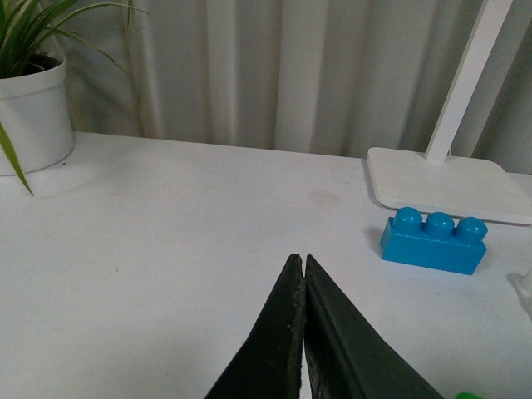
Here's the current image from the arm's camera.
Operator: Suppose a light puff of air blows the potted plant slightly toward the camera's left. Do the potted plant and the blue brick seen at column 433, row 244 end up closer together or further apart? Return JSON.
Robot: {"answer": "further apart"}
Operator: From the camera's view, is the claim 'the potted plant is not right of the blue brick seen at column 433, row 244' mistaken? Return JSON.
Robot: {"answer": "no"}
Operator: Scanning the photo from top to bottom, do you reach the blue brick seen at column 433, row 244 before the potted plant? Return JSON.
Robot: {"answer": "no"}
